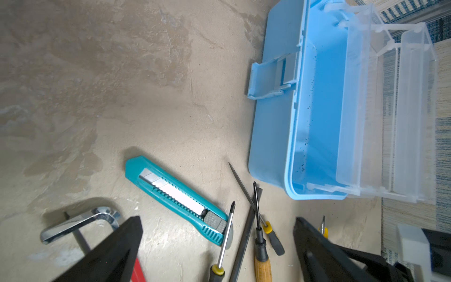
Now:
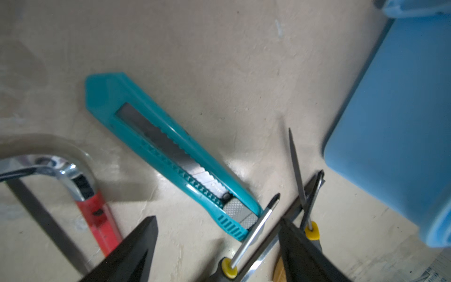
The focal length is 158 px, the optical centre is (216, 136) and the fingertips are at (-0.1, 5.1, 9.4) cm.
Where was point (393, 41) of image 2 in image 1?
[260, 109]
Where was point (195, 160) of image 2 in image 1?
[182, 192]
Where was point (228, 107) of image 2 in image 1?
[194, 159]
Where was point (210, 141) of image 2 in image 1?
[188, 180]
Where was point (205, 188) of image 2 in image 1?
[190, 210]
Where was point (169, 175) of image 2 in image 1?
[168, 205]
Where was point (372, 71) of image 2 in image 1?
[258, 125]
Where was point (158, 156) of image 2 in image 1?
[161, 194]
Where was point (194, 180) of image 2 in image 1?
[183, 205]
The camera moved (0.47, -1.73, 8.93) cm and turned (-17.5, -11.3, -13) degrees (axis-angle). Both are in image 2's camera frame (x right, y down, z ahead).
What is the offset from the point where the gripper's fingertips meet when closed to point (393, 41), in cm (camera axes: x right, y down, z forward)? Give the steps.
Same point in image 1: (260, 109)
Lens distortion: small
Without the rotation = (260, 109) rotated by (17.5, 11.3, 13) degrees = (315, 67)
Shift in x = 315 - 393 = -78 px
Pixels from centre = 315 - 216 = 99 px
Depth = (focal length · move right - pixels from centre · move ahead) / shift = (158 · 0.47 - 99 · 8.93) / (-78) = (74.26 - 884.07) / (-78) = -809.81 / (-78) = 10.4 cm
Right of the camera ≈ 11.7 cm
Down from the camera ≈ -5.8 cm
From the fingertips = (right, down, depth) - fingertips = (11.7, -5.8, 10.4) - (-0.1, 5.1, 9.4) = (11.8, -10.9, 1.0) cm
Is that point where the fingertips would close? no
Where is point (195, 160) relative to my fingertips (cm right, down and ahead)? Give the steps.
Same point in image 1: (182, 192)
Lens distortion: small, but non-square pixels can throw off triangulation
Depth ≈ 9.6 cm
Right of the camera = (x - centre x) · depth / focal length = (195 - 216) · 9.6 / 158 = -1.3 cm
Down from the camera = (y - centre y) · depth / focal length = (160 - 136) · 9.6 / 158 = 1.5 cm
From the fingertips = (right, down, depth) - fingertips = (-1.3, 1.5, 9.6) - (-0.1, 5.1, 9.4) = (-1.2, -3.6, 0.2) cm
Is that point where the fingertips would close? no
